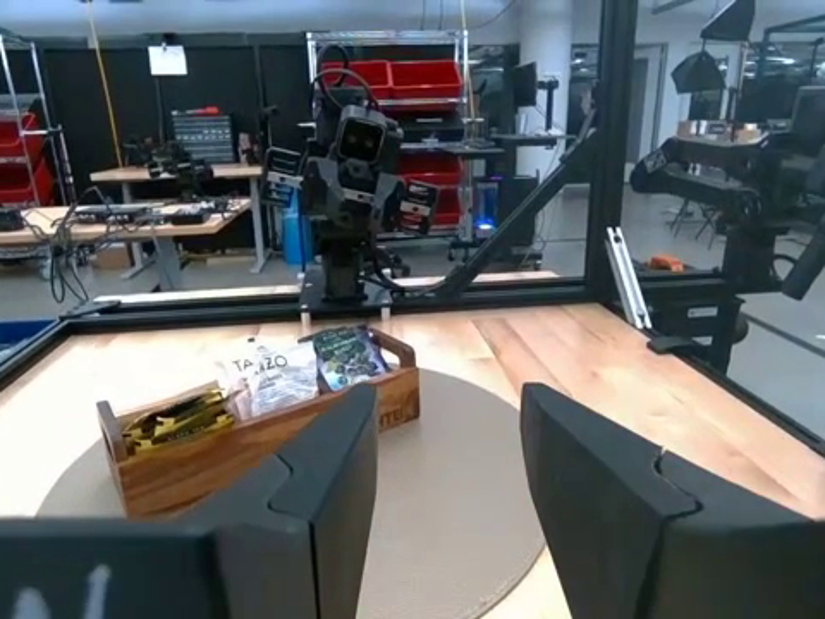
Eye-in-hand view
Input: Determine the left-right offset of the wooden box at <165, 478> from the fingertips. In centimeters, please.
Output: Roughly 16.7 cm to the left for the wooden box at <165, 478>.
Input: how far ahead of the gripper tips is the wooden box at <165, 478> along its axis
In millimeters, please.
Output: 210 mm from the fingertips.
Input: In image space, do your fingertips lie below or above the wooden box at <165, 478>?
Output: In the frame, the fingertips are above the wooden box at <165, 478>.
